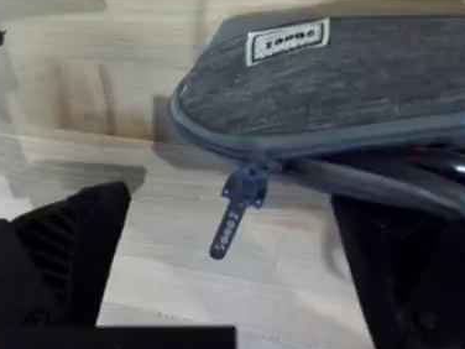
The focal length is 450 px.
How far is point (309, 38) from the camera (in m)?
0.190
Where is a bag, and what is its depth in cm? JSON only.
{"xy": [314, 98], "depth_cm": 16.7}
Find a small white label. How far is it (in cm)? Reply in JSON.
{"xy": [281, 40], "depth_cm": 19.6}
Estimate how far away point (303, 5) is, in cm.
23.0
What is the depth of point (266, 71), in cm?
18.7
